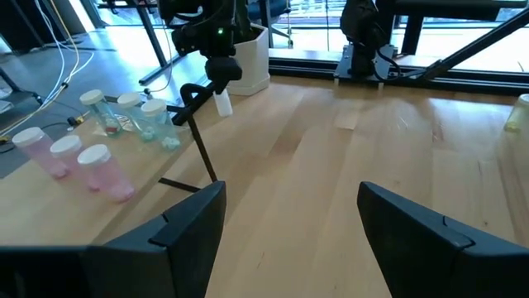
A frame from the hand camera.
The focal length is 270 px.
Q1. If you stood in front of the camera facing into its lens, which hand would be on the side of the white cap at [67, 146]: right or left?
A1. right

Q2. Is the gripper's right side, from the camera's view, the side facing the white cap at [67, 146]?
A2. no

